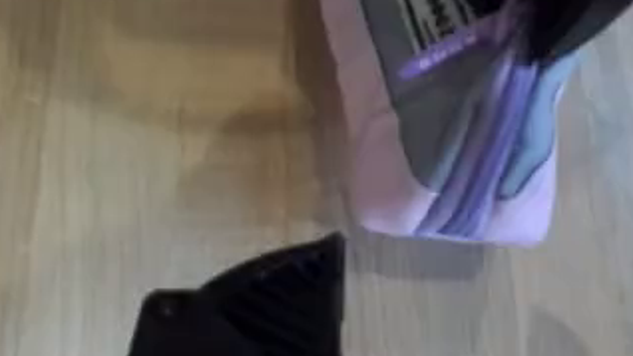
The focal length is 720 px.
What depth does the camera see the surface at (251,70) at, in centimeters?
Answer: 30.9 centimeters
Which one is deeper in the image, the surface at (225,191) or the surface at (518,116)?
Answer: the surface at (225,191)
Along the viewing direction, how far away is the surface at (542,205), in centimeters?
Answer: 22.8 centimeters
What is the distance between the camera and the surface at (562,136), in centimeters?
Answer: 32.2 centimeters
